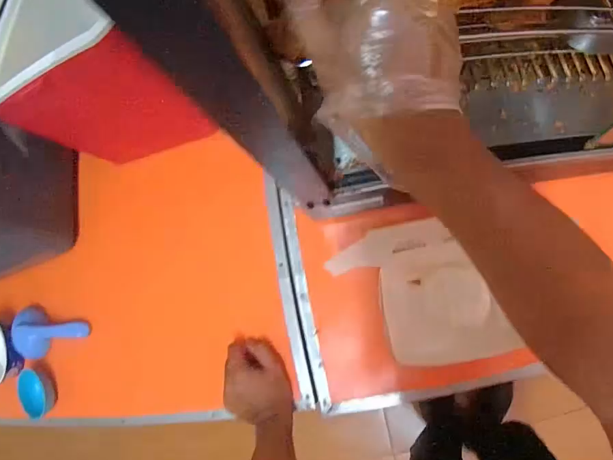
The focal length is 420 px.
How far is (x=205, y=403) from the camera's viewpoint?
2.010 ft

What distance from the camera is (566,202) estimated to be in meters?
0.54

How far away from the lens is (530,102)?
417 millimetres

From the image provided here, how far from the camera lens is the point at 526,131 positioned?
15.93 inches

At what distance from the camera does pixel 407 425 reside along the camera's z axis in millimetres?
1303

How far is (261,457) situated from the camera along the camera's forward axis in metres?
0.44
